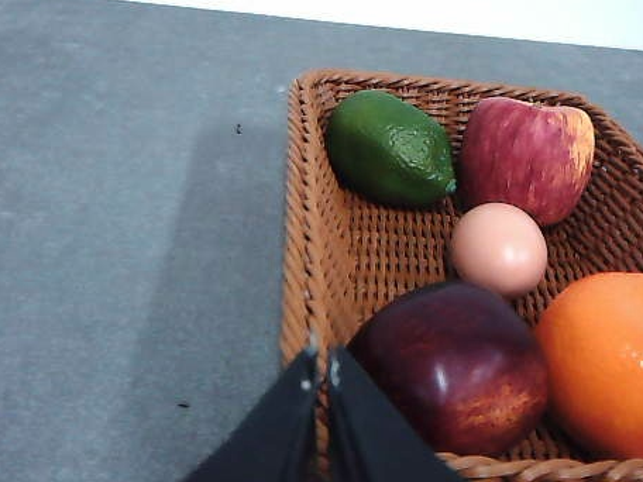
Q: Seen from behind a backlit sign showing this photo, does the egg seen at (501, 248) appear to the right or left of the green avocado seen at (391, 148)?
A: left
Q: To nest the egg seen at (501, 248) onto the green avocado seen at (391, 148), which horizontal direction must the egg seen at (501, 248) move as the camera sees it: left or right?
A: left
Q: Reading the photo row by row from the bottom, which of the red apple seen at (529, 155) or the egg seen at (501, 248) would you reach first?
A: the egg
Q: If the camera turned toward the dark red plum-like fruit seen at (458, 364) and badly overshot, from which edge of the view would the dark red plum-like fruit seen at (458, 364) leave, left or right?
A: left
